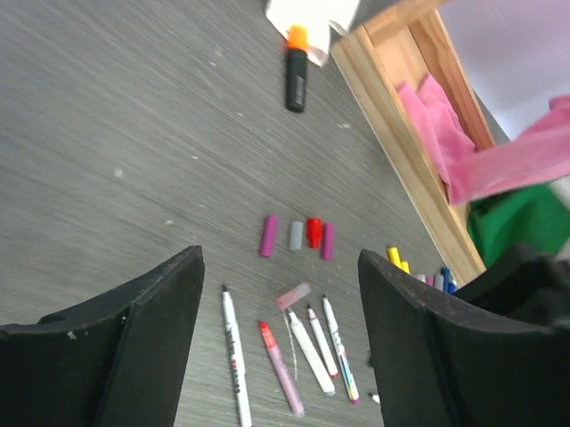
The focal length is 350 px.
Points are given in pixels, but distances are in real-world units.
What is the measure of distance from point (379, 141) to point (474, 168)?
130mm

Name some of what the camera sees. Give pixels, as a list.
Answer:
- clear pink cap (293, 295)

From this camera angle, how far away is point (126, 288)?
0.10 m

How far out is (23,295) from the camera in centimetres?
23.3

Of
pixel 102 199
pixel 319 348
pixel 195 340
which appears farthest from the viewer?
pixel 319 348

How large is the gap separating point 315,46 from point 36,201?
1.120 feet

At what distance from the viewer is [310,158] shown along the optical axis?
0.41 metres

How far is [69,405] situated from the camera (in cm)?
6.1

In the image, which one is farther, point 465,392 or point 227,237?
point 227,237

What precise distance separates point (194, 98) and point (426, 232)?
0.40m

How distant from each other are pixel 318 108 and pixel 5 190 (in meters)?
0.33

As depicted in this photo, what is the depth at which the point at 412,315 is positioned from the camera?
8.6 centimetres

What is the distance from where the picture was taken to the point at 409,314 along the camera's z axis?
8.9 centimetres

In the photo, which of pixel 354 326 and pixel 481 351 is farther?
pixel 354 326

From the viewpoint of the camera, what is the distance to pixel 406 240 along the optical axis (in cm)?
51.0

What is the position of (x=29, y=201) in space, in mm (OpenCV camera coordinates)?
(-179, -9, 241)

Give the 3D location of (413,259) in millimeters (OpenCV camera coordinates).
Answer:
(190, 66, 515)

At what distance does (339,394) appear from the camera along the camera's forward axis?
15.50 inches
